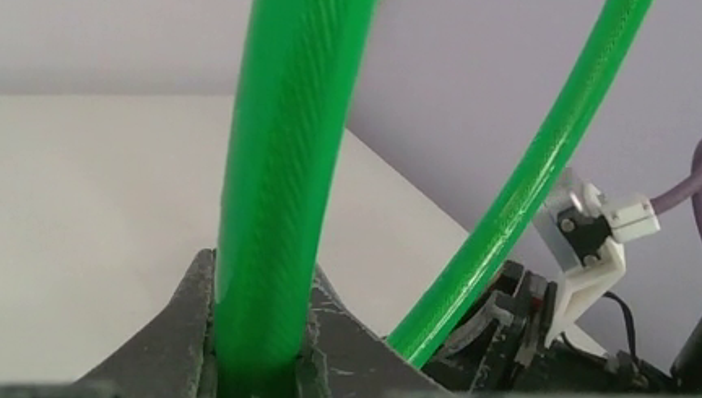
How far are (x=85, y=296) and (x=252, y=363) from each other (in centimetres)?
42.8

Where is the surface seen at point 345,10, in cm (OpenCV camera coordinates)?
(-0.1, -1.9, 6.9)

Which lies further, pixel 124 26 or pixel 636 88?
pixel 636 88

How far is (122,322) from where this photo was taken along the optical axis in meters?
0.475

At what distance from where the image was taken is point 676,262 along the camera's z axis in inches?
30.48

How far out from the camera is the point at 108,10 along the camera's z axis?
0.679m

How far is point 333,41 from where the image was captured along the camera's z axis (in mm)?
70

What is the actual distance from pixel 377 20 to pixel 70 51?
0.433 meters

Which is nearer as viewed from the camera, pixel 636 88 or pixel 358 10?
pixel 358 10

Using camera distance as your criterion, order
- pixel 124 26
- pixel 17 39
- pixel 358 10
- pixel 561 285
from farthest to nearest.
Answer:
1. pixel 124 26
2. pixel 17 39
3. pixel 561 285
4. pixel 358 10

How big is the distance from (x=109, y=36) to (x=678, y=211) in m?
0.620

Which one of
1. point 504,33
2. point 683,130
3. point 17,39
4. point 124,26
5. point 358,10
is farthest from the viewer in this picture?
point 504,33

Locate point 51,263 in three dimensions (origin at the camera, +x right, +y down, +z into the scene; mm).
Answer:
(-218, 47, 487)

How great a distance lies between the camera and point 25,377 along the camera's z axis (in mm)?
402

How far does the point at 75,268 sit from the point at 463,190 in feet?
1.773

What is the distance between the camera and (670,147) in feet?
2.514

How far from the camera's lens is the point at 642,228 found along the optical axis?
330 millimetres

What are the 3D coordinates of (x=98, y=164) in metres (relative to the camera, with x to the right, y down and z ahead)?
(-0.230, -0.031, 0.612)

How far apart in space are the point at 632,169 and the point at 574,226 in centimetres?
50.8

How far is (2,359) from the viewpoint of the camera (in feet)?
1.323

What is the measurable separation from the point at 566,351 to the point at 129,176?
423 mm

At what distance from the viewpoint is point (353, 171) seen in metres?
0.854

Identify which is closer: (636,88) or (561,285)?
(561,285)
